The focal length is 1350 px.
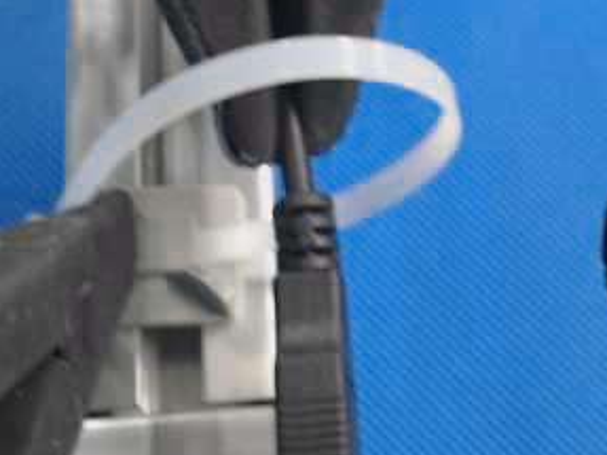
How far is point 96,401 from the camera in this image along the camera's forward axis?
0.580ft

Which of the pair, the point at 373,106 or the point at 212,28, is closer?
the point at 212,28

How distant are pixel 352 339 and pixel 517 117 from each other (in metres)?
0.05

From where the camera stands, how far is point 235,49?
5.73 inches

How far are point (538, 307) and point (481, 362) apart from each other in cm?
1.3

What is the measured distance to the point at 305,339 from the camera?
0.14 metres

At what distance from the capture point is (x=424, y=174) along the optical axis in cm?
16.2

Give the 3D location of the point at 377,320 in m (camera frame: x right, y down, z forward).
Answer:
(0.012, 0.015, 0.213)

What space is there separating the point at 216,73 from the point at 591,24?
118mm

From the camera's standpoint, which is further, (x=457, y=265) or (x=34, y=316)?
(x=457, y=265)

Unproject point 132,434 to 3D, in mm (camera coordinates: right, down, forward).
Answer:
(-22, 27, 176)

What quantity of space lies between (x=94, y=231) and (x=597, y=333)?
0.328ft

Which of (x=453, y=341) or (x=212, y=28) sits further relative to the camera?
(x=453, y=341)

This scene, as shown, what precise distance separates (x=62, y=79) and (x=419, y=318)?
73 mm

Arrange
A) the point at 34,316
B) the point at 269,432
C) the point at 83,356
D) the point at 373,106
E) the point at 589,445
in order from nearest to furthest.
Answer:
the point at 34,316, the point at 83,356, the point at 269,432, the point at 589,445, the point at 373,106

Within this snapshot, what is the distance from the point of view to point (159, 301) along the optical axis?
0.590ft

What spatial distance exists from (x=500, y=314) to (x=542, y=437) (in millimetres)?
21

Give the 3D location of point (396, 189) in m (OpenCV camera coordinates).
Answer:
(0.011, -0.005, 0.165)

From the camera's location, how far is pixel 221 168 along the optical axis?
0.625 ft

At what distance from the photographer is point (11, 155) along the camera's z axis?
0.730ft

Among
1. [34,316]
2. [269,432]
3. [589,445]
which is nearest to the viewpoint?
[34,316]

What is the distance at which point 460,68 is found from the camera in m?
0.23

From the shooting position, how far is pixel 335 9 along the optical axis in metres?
0.15
